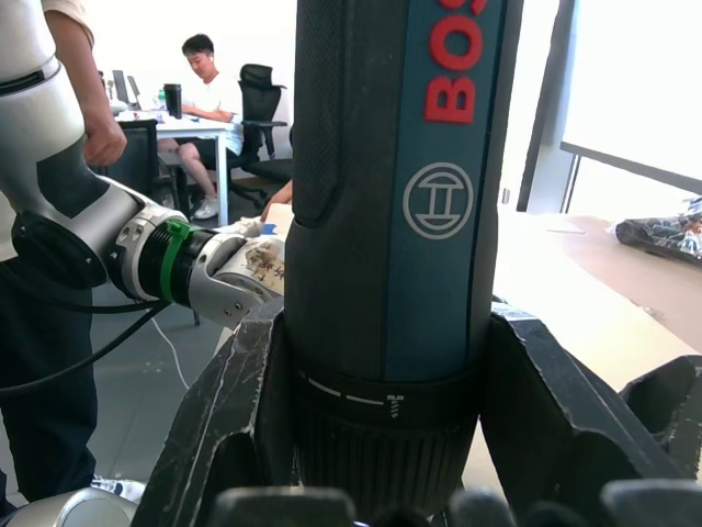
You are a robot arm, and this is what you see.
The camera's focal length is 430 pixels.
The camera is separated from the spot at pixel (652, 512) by 4.6 centimetres.
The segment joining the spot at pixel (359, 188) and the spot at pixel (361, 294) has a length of 1.6 centimetres.
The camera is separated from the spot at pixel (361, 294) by 6.7 centimetres.
